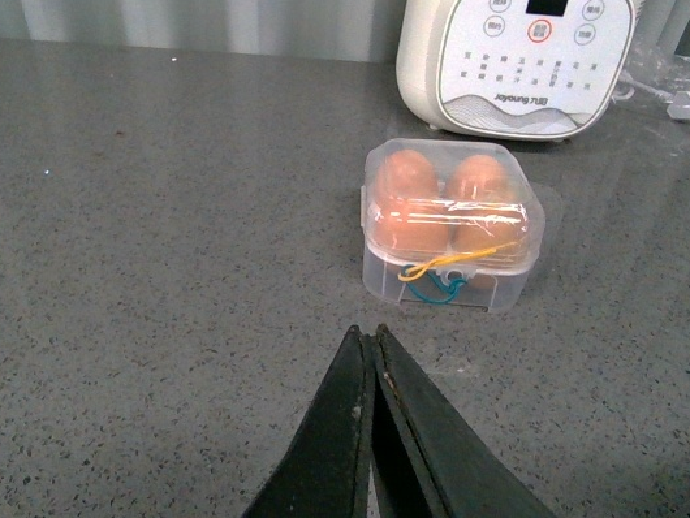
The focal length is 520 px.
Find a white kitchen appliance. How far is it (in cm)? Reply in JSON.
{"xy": [524, 3], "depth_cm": 41.8}
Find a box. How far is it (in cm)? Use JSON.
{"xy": [451, 208], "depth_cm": 28.7}
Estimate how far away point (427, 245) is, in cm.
28.7
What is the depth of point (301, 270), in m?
0.333
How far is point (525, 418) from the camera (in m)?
0.248
